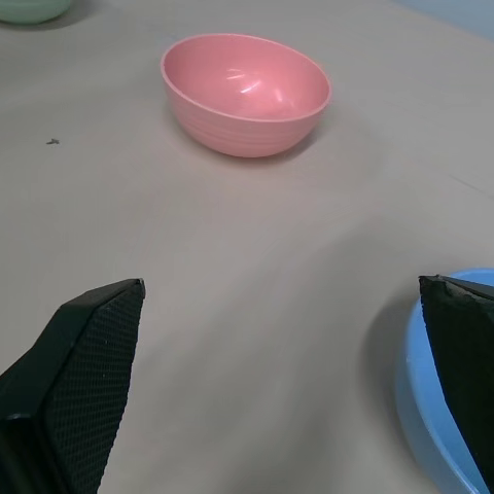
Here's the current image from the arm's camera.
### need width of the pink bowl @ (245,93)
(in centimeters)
12.8 cm

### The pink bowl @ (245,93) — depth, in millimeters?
360 mm

